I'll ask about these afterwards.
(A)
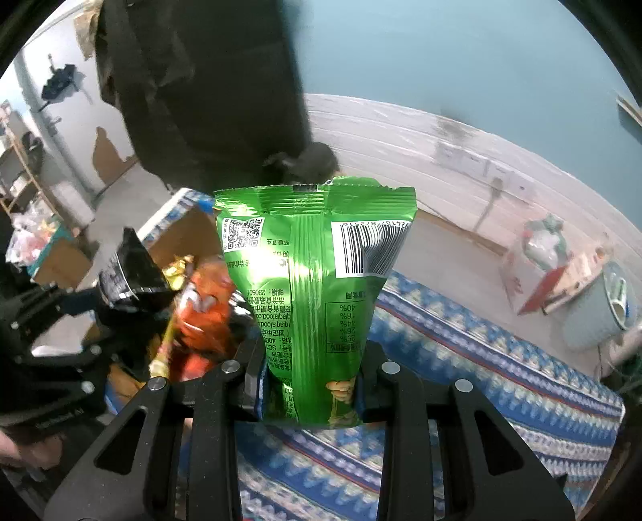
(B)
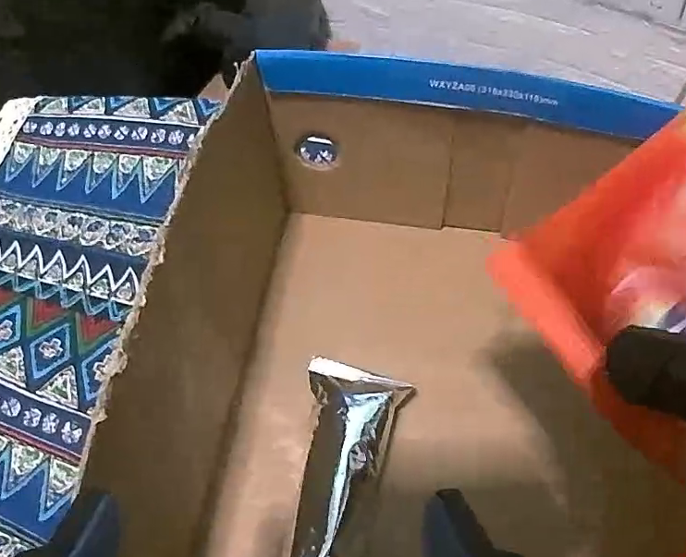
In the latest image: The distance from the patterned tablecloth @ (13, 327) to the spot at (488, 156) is 28.1cm.
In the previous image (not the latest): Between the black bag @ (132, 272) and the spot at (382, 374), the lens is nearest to the spot at (382, 374).
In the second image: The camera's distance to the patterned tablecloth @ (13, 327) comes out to 29.3cm.
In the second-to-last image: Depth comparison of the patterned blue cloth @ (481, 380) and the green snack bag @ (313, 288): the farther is the patterned blue cloth.
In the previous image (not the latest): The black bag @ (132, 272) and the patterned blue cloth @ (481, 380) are 38.4cm apart.
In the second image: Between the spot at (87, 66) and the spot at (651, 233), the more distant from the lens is the spot at (87, 66).
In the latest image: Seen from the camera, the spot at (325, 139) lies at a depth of 28.7cm.
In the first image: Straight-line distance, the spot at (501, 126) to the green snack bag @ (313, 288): 73.6cm.
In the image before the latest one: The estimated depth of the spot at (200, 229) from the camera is 38.9cm.
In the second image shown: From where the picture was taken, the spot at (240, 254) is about 25.7cm away.
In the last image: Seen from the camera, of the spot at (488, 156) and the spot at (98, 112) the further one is the spot at (98, 112).
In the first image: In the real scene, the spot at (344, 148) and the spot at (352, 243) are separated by 92.1cm, point to point.
